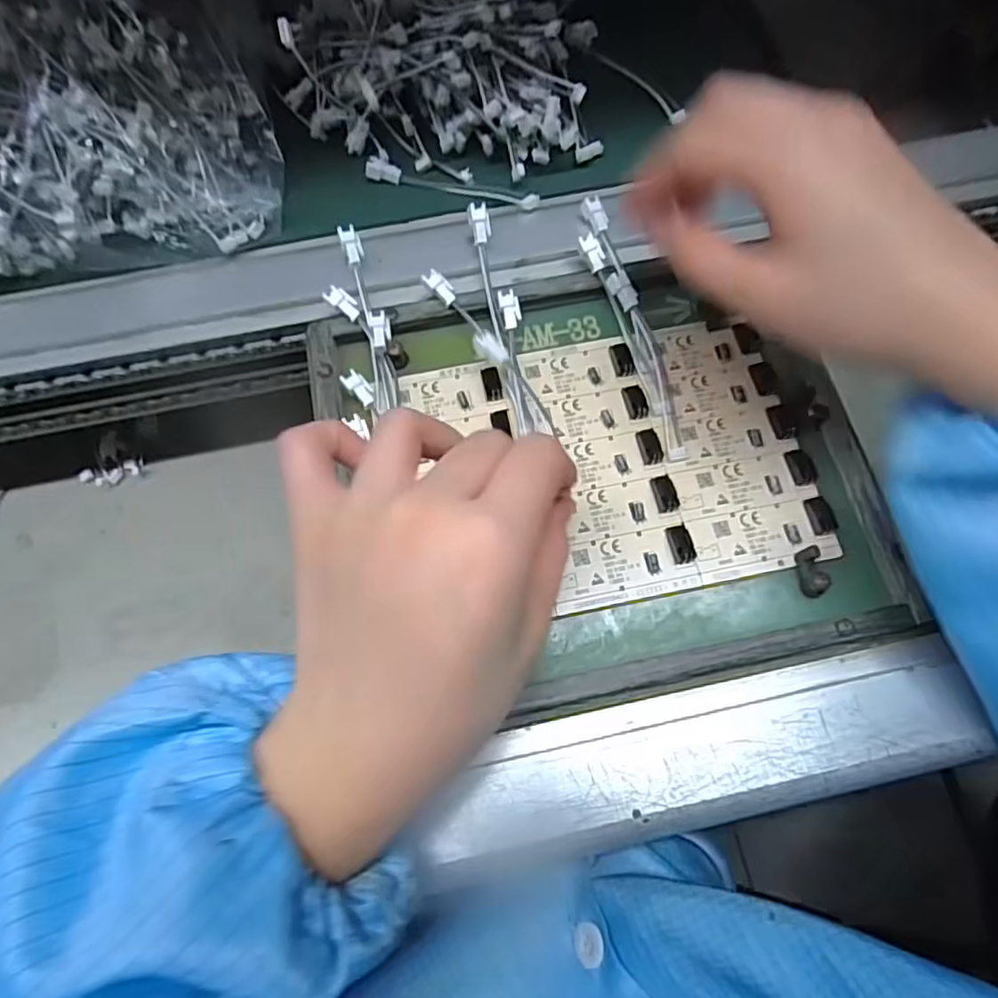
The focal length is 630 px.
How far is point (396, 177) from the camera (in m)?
0.340
